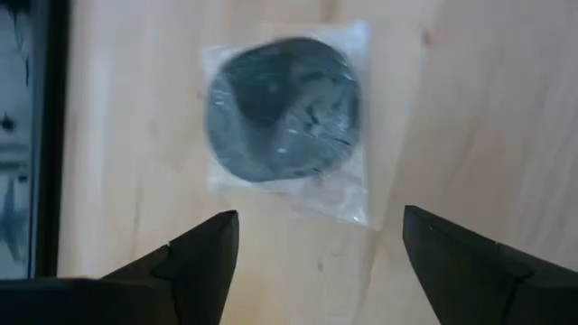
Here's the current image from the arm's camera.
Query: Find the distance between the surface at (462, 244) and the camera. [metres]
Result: 0.074 m
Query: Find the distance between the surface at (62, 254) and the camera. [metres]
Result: 0.295 m
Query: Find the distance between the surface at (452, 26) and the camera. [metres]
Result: 0.125 m
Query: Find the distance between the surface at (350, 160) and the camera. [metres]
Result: 0.149 m
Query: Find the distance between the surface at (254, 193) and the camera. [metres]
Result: 0.178 m
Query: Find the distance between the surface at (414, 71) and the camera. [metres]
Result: 0.133 m
